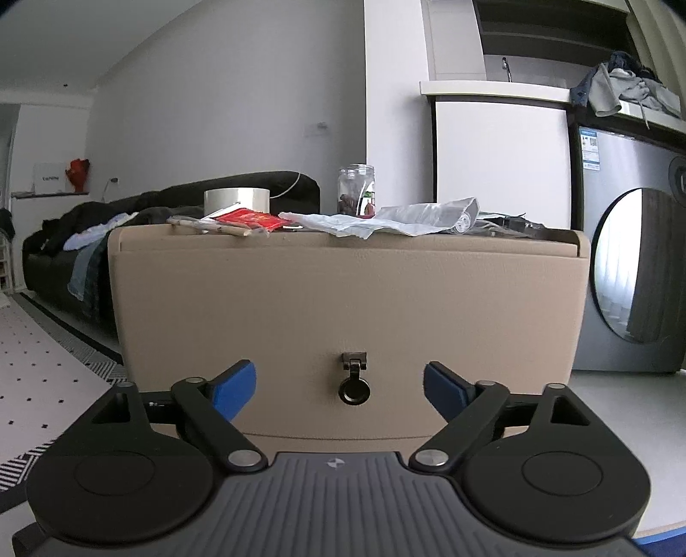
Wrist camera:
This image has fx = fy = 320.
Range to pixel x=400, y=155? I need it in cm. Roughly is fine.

roughly 105 centimeters

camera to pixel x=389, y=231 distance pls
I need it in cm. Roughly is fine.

roughly 22 centimeters

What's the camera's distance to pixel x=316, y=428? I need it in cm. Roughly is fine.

roughly 23 centimeters

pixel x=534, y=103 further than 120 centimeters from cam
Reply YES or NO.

NO

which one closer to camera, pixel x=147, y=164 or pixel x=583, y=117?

pixel x=583, y=117

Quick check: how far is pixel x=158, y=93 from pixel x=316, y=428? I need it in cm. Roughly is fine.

roughly 297 centimeters

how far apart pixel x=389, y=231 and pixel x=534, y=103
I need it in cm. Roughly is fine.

roughly 94 centimeters

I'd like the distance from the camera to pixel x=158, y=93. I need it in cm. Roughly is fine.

roughly 206 centimeters

